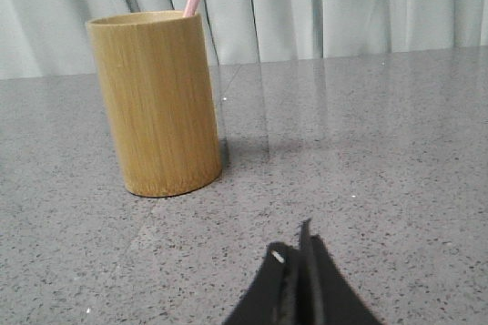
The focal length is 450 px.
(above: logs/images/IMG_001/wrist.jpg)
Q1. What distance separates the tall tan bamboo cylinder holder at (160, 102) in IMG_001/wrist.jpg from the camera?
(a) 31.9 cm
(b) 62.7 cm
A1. (a)

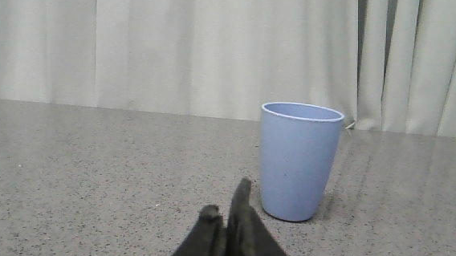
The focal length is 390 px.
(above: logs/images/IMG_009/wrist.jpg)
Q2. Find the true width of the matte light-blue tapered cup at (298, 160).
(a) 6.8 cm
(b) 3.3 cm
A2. (a)

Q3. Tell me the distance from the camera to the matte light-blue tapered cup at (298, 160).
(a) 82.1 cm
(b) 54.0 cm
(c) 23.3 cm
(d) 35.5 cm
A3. (d)

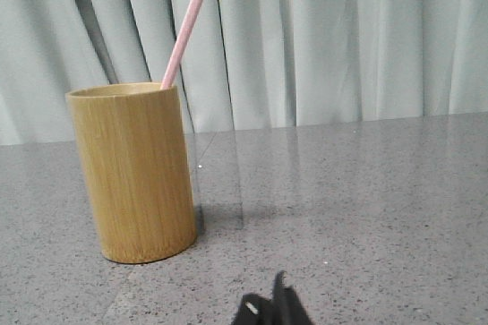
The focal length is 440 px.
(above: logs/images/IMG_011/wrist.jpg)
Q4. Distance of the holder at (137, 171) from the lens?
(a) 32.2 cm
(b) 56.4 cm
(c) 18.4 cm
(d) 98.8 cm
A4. (a)

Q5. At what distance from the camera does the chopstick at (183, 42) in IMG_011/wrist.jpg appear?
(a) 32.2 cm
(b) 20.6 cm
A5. (a)

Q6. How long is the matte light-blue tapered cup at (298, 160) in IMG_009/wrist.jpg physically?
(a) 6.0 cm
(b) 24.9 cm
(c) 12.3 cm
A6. (c)

